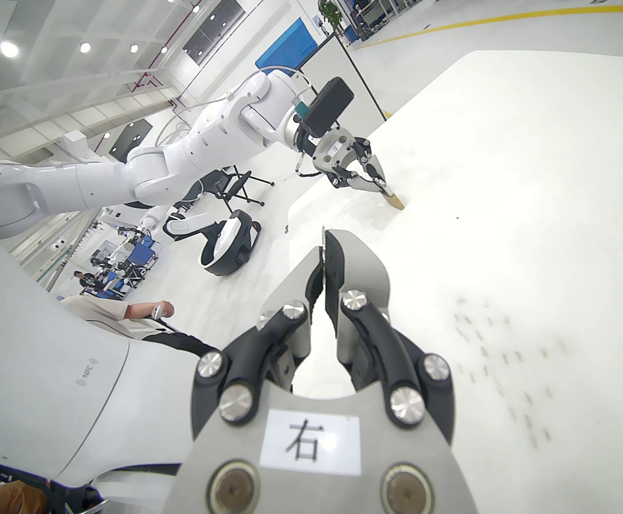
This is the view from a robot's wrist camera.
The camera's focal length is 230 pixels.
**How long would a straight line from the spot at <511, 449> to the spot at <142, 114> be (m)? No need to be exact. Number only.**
7.2

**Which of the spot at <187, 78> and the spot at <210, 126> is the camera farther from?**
spot at <187, 78>

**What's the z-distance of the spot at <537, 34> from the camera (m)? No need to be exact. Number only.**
1.5

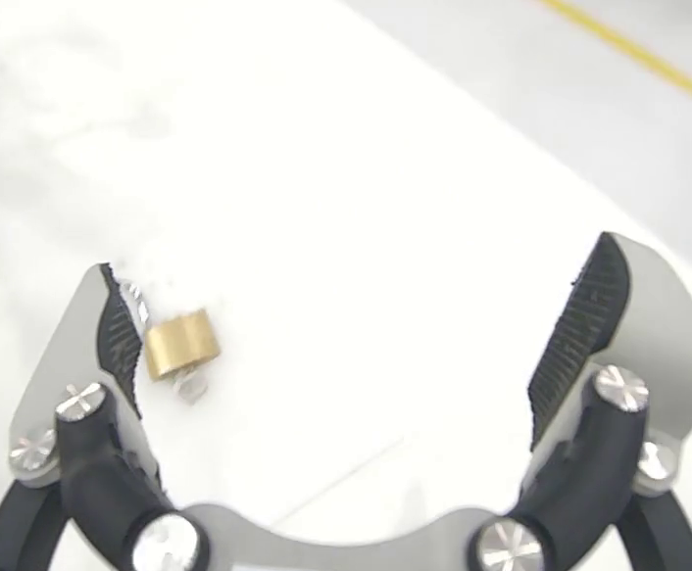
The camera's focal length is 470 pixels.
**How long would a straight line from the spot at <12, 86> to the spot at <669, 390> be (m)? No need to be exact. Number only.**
0.5

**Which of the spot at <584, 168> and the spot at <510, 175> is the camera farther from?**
spot at <584, 168>

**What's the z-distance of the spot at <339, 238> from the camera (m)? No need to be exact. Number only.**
0.4

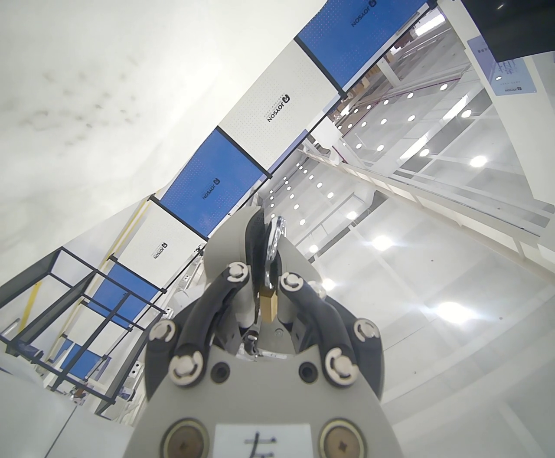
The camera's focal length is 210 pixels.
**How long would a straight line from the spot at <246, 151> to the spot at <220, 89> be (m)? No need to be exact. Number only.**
2.7

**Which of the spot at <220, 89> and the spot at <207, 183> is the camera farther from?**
spot at <207, 183>

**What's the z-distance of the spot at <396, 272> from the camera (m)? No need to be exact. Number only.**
4.7

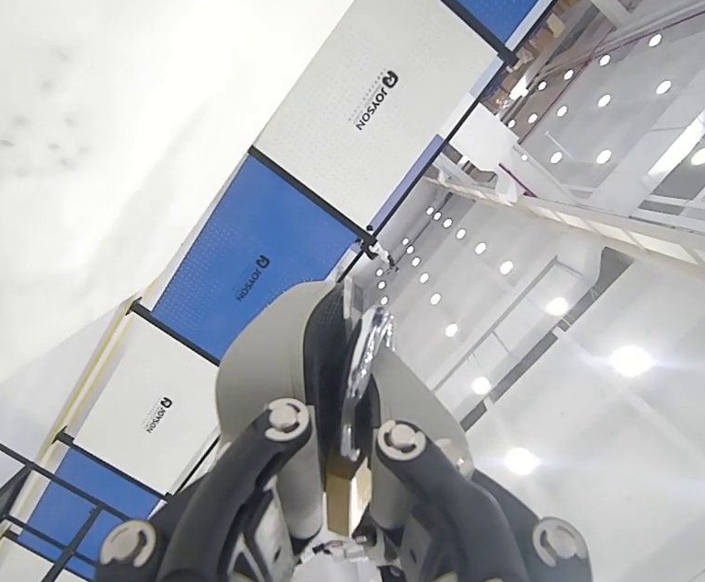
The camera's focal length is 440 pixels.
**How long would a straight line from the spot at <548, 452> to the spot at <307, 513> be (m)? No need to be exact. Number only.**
6.0

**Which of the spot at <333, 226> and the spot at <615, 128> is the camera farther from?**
spot at <615, 128>

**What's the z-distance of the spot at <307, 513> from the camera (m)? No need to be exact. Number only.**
0.1

